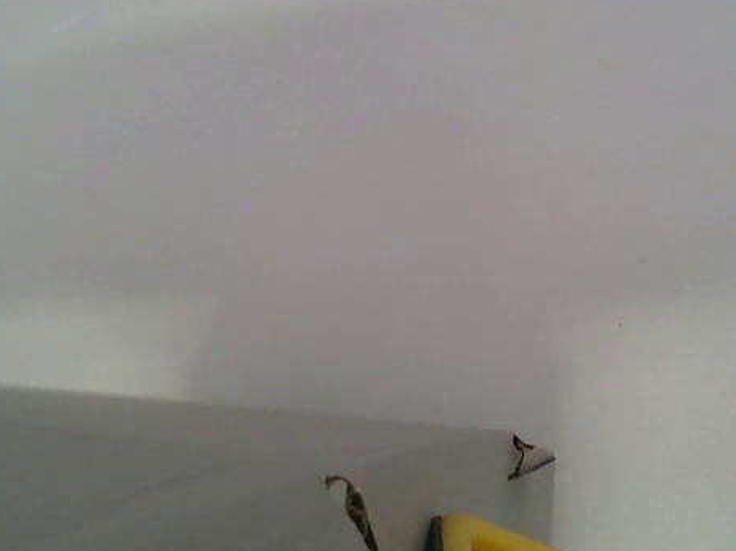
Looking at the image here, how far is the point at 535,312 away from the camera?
0.732 feet

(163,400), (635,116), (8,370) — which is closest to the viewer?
(635,116)

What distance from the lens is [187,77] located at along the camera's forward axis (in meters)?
0.304

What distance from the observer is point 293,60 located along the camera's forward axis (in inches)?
11.33

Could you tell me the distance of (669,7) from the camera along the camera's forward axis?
23.9cm

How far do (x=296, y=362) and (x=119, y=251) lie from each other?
0.335ft

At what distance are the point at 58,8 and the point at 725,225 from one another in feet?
1.096

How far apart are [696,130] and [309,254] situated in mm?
155

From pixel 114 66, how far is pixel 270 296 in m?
0.150

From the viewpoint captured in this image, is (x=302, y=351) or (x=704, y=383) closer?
(x=704, y=383)

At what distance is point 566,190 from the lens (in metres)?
0.232

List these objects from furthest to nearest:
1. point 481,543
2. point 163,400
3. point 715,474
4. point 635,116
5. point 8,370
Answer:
1. point 8,370
2. point 163,400
3. point 635,116
4. point 715,474
5. point 481,543

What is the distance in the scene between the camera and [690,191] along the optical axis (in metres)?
0.217

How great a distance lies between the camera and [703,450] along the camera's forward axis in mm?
193

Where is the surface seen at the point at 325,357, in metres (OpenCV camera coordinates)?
(-0.016, 0.032, 0.244)

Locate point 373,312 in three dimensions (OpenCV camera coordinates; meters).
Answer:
(0.003, 0.015, 0.243)

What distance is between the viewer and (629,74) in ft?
0.777

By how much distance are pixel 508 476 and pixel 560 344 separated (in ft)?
0.165

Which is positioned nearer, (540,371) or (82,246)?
(540,371)

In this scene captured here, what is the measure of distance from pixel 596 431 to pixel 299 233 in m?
0.139

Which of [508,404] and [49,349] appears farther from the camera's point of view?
[49,349]

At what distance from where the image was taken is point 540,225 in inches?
9.11

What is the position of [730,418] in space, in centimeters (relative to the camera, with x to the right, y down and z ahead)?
(11.9, 4.7, 19.3)
